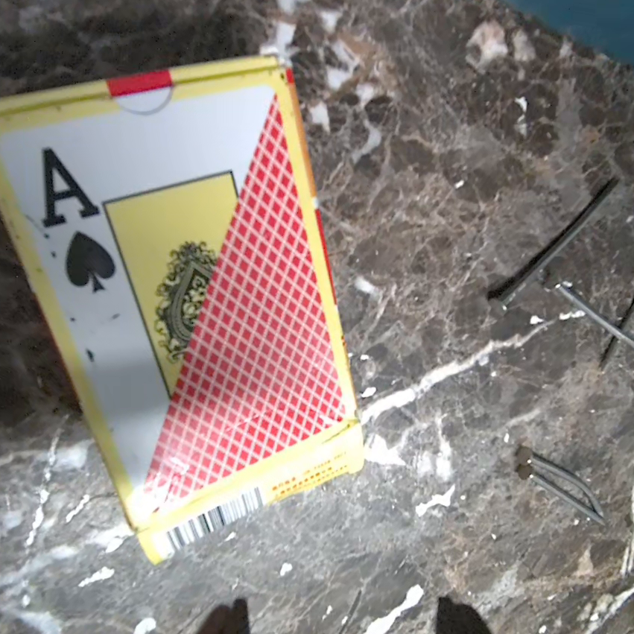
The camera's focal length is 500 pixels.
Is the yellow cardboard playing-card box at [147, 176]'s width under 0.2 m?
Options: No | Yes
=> Yes
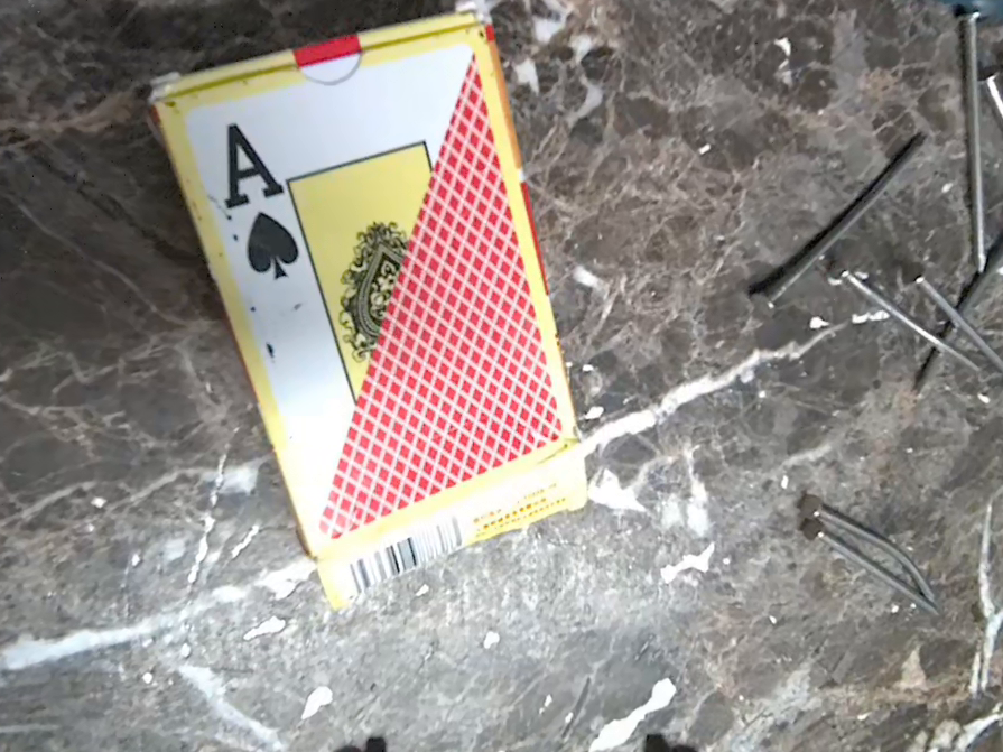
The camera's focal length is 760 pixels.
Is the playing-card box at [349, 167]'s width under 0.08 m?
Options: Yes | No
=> Yes
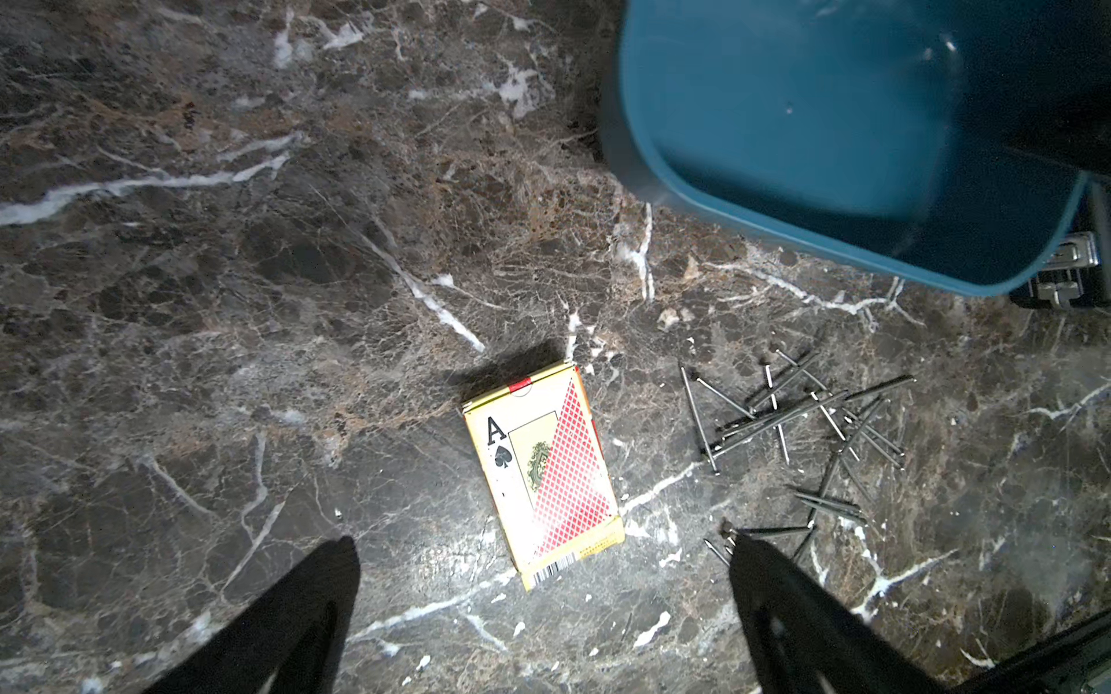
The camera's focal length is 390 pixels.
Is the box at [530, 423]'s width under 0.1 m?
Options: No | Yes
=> Yes
